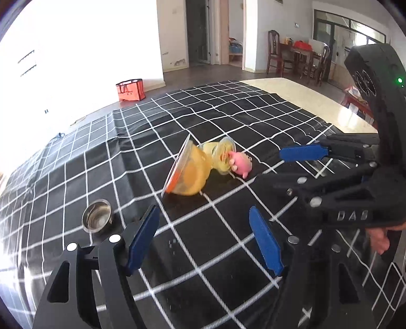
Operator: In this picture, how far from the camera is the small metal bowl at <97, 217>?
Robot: 15 cm
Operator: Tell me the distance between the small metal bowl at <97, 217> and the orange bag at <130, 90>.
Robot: 182 cm
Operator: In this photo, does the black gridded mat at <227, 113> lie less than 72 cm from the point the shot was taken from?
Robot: yes
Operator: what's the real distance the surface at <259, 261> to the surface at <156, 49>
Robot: 226 cm
